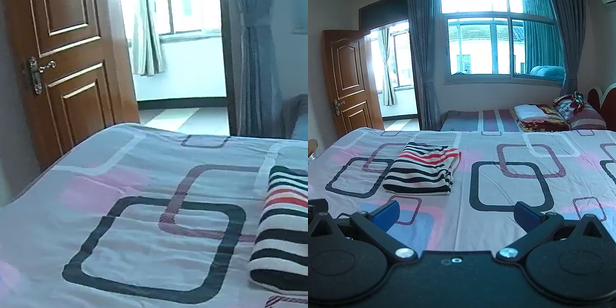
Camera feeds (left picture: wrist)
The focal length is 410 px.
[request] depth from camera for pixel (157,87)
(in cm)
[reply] Pixel (157,87) sits about 395.9 cm away.
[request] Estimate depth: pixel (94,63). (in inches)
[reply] Maybe 93.1 in.
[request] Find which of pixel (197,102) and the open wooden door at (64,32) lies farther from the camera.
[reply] Pixel (197,102), it's more distant.
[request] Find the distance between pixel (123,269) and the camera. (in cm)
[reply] Maybe 60.9 cm.
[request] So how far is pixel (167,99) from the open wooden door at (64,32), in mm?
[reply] I get 1942 mm.
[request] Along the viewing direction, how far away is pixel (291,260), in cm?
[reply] The camera is 51.3 cm from pixel (291,260).
